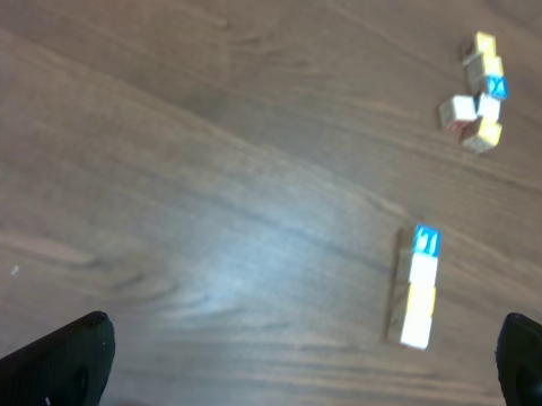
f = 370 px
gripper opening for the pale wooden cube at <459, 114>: 42 millimeters
